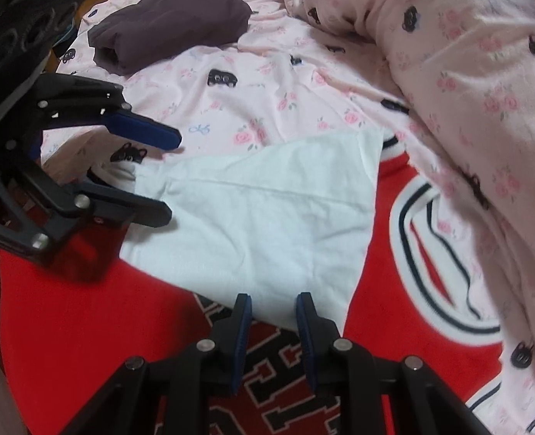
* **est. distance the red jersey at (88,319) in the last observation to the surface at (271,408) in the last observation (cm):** 11
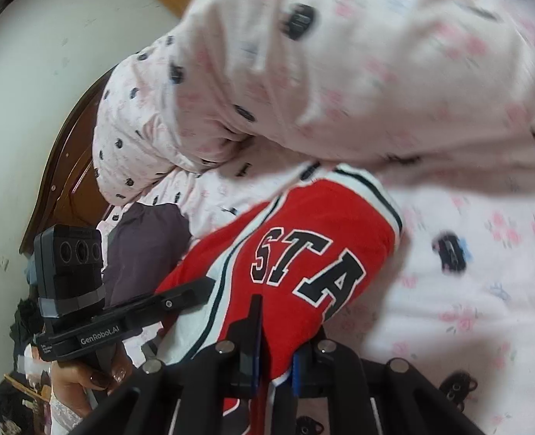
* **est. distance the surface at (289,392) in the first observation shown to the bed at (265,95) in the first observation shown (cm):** 21
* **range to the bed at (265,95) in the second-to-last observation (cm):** 19
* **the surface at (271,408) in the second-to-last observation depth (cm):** 9
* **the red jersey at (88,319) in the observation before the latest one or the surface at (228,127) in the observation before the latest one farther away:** surface at (228,127) in the observation before the latest one
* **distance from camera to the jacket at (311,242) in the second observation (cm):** 11
